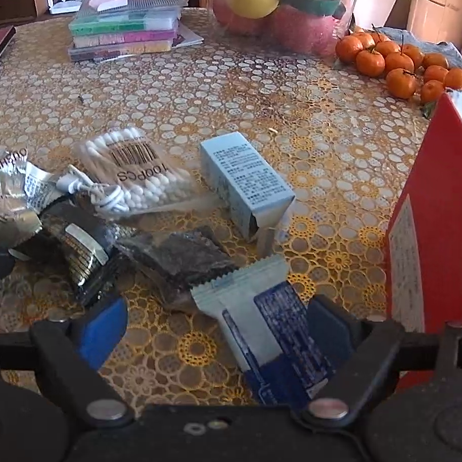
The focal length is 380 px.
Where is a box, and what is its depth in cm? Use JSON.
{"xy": [256, 194], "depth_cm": 21.3}
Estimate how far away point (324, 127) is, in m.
0.318
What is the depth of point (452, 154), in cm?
14.2
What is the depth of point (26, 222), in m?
0.179
